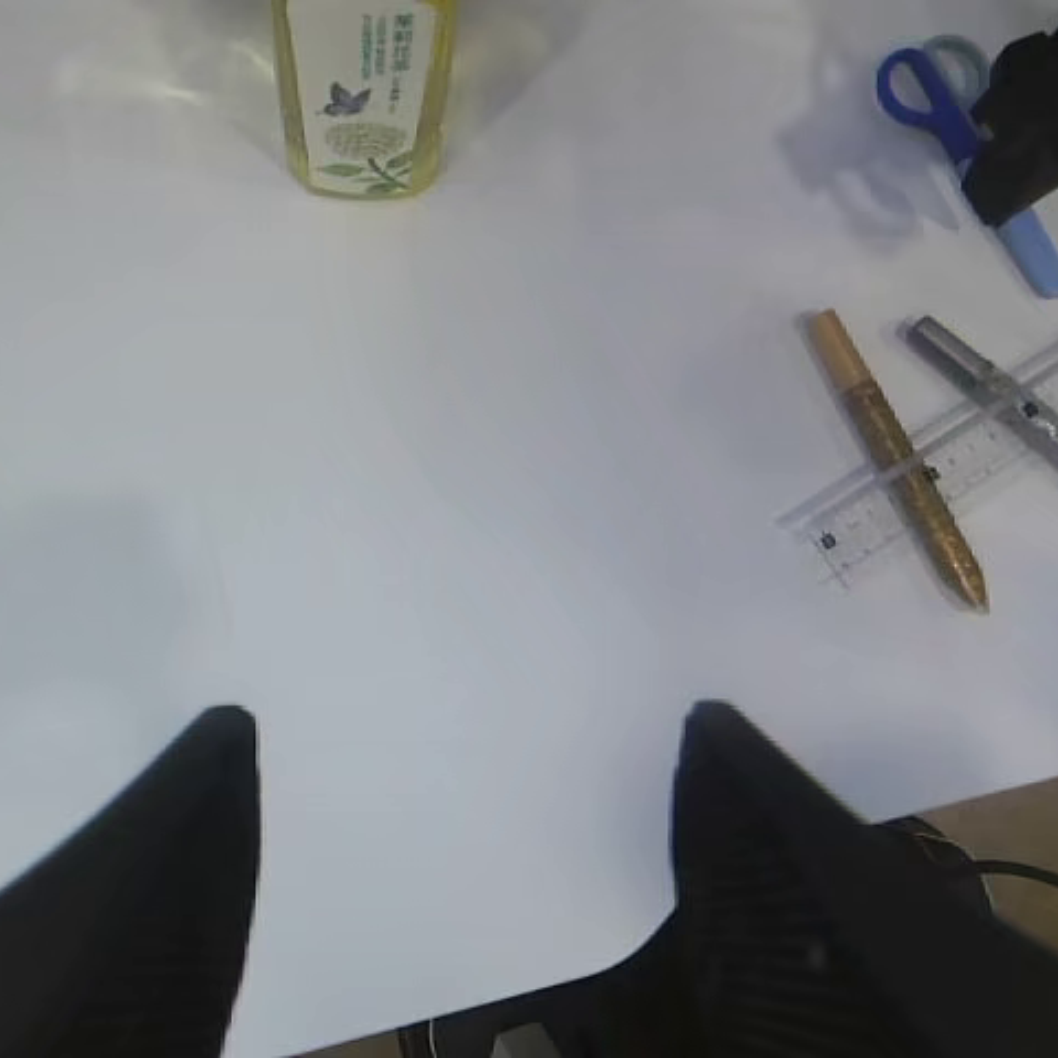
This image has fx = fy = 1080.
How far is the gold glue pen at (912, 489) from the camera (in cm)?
41.1
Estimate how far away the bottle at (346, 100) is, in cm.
36.4
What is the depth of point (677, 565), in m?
0.411
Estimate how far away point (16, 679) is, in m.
0.380
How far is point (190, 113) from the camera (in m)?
0.432
